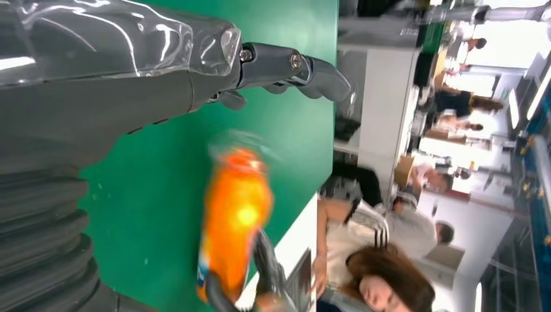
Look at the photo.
Work out how far the spot at pixel <378, 233> is from the camera's viewpoint. A rough figure will do. Answer in a sentence. Answer: The camera is 998 millimeters from the spot at pixel <378, 233>.
Work out how far the spot at pixel <321, 277> is from the camera's viewpoint. A rough figure will do. Answer in a sentence. Answer: The camera is 965 millimeters from the spot at pixel <321, 277>.
Work out how far the spot at pixel <335, 229> is from the camera's viewpoint. A rough figure will do. Answer in a sentence. Answer: The camera is 1062 millimeters from the spot at pixel <335, 229>.
